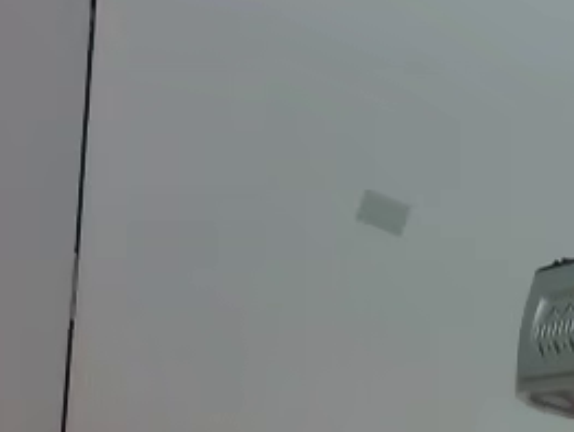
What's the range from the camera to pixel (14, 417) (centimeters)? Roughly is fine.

About 82cm

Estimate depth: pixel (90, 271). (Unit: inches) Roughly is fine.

About 34in

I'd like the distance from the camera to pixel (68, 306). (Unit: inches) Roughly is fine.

About 34in

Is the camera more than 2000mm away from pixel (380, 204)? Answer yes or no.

No

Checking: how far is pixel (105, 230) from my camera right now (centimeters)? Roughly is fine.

About 86cm

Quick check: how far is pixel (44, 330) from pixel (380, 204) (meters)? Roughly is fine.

About 0.22m

